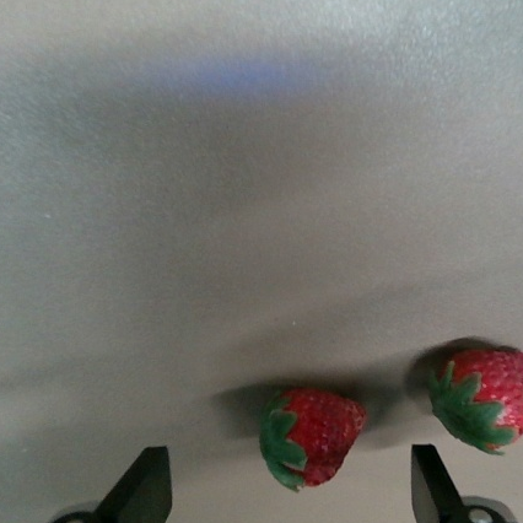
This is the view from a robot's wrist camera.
**Question:** Check whether the width of the strawberry at pixel (309, 431) is under 0.048 m. (yes/no)
**Answer:** yes

**Question:** Find the distance between the strawberry at pixel (309, 431) and the camera. Answer in meters.
**Answer:** 0.144 m

